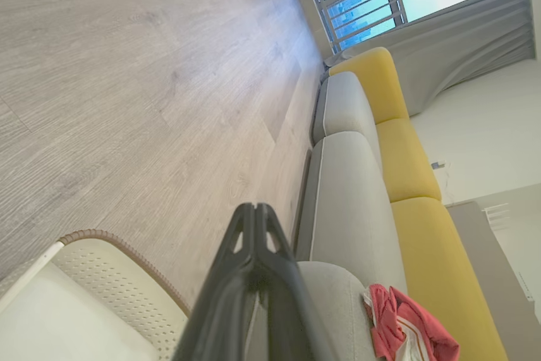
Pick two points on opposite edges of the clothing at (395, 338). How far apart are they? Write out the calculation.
Actual size ≈ 13.7 cm
Edges: (375, 351), (432, 316)
Size in pixels = sqrt((432 - 375)^2 + (351 - 316)^2) = 67 px
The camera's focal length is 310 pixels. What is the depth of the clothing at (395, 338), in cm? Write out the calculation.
Depth = focal length * actual size / size in pixels = 310 * 13.7 / 67 = 63.4 cm
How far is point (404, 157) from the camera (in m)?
2.306
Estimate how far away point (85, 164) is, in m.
0.565
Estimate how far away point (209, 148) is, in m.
0.944
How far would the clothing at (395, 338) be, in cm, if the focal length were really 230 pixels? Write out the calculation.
Depth = focal length * actual size / size in pixels = 230 * 13.7 / 67 = 47.0 cm
